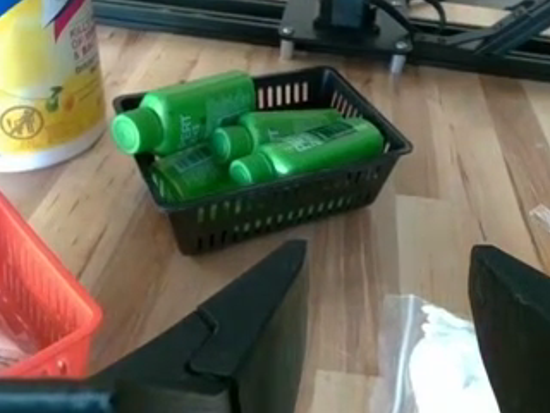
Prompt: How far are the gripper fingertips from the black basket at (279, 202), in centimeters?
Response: 21.4 cm

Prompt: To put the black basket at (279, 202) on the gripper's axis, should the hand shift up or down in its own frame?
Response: down

